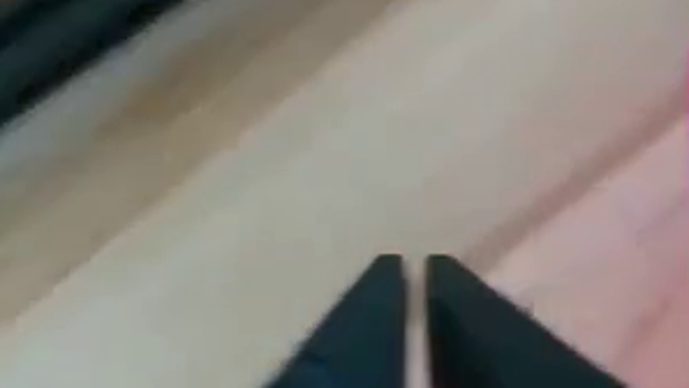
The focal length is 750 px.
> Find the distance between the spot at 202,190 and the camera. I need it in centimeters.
17.5 centimeters from the camera.
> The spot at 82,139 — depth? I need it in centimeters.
17.6 centimeters from the camera.
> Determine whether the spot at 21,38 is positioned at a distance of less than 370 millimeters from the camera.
yes
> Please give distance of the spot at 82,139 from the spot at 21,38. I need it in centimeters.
roughly 2.6 centimeters
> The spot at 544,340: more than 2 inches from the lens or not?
yes
